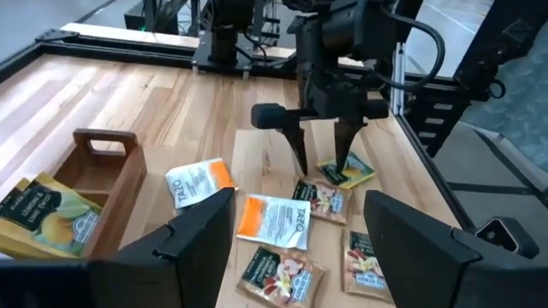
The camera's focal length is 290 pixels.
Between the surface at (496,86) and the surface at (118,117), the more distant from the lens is the surface at (496,86).
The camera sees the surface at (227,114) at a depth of 51 cm.
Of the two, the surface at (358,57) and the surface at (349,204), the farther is the surface at (349,204).
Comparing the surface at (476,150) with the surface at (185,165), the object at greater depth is the surface at (476,150).
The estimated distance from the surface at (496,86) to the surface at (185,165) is 79 cm.
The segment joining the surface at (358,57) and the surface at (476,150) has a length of 217 cm.
